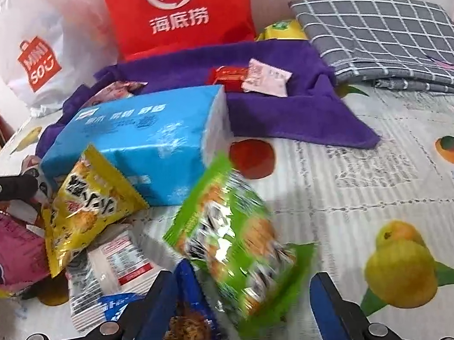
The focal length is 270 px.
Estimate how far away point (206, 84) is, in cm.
33.2
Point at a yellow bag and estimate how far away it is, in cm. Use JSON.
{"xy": [95, 196], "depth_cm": 15.8}
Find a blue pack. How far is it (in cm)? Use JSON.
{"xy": [162, 139], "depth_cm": 16.1}
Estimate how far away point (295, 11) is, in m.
0.352
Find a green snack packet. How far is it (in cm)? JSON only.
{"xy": [222, 229], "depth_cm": 12.6}
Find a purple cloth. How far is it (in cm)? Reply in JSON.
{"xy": [311, 113], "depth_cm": 21.7}
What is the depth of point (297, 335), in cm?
12.8
